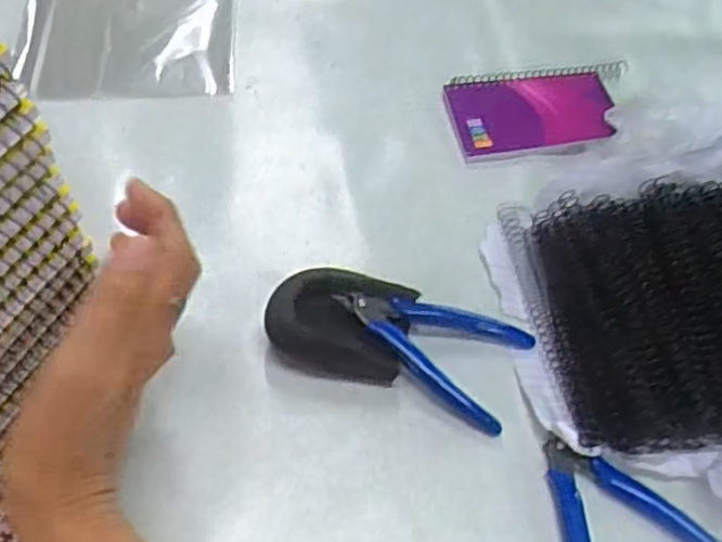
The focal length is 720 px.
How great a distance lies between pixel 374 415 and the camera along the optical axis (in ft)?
1.361

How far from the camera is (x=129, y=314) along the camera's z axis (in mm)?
299

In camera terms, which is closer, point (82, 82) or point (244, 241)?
point (244, 241)

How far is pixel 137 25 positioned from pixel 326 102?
6.57 inches

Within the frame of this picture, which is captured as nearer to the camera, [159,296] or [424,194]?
[159,296]

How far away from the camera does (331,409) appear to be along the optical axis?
1.364ft

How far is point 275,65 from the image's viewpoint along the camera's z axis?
1.883 ft

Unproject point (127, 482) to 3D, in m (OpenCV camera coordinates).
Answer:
(-0.125, 0.113, 0.386)

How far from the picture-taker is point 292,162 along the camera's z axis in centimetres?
52.3

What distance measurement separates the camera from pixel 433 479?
15.58 inches

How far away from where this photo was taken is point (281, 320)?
410 mm

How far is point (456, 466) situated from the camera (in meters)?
0.400

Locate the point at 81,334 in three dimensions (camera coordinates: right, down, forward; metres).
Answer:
(-0.111, 0.025, 0.286)

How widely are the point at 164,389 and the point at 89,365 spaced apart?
13.3 centimetres

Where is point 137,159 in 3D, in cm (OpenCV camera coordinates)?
(-15.6, -7.8, 50.4)

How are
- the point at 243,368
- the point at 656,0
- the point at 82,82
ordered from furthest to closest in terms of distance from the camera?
the point at 656,0
the point at 82,82
the point at 243,368

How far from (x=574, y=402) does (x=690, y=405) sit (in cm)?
6.0

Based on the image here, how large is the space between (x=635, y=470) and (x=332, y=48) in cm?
39.1

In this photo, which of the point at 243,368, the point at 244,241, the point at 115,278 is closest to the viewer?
the point at 115,278

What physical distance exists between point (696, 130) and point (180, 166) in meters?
0.342

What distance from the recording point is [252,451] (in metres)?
0.402

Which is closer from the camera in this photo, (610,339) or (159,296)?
(159,296)

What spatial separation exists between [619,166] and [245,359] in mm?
271
